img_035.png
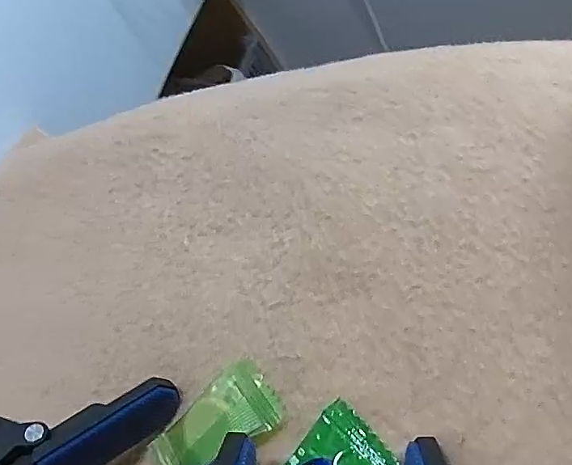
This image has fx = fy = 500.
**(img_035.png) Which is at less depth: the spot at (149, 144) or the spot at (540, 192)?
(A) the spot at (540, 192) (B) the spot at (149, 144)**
A

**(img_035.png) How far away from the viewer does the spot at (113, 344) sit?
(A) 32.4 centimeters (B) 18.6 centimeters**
B

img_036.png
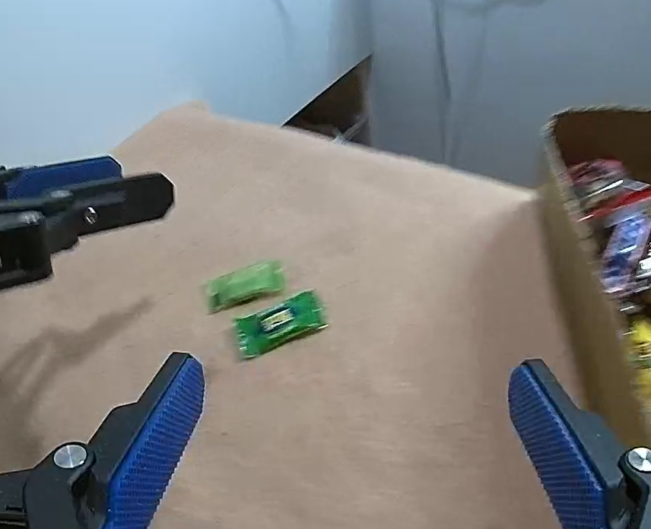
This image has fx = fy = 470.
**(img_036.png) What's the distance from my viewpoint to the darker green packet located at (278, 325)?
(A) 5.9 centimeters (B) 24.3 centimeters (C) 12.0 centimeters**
B

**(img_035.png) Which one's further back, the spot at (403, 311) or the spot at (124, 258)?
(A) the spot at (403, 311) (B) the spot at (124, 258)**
B

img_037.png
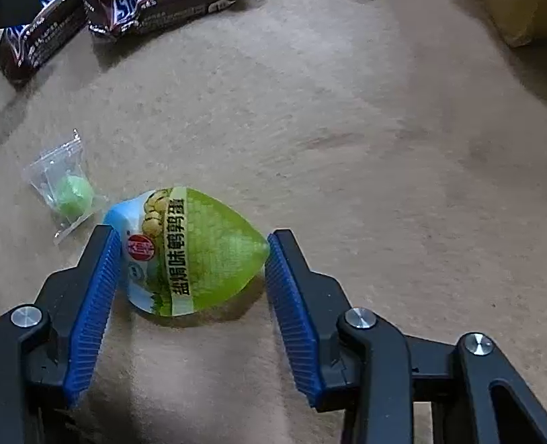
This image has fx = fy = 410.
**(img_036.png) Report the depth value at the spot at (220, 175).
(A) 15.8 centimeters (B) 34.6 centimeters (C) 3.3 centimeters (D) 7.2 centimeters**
B

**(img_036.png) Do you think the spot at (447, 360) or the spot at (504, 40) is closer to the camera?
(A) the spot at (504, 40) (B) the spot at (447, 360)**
B

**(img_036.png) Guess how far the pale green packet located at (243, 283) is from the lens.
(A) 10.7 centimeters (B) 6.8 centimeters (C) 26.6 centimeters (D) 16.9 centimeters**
C

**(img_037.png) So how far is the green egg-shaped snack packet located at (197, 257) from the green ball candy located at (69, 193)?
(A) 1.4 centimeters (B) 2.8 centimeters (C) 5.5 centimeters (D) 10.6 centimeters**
C

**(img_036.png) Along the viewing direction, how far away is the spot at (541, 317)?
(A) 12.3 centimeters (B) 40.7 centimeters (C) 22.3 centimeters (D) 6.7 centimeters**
C

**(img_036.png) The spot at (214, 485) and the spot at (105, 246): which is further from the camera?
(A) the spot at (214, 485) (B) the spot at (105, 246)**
B

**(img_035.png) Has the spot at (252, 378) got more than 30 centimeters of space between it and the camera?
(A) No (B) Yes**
A

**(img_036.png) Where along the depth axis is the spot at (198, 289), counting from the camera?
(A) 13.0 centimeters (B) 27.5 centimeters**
B

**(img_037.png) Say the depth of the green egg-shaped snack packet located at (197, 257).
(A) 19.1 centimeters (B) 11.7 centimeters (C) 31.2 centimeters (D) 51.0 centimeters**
B

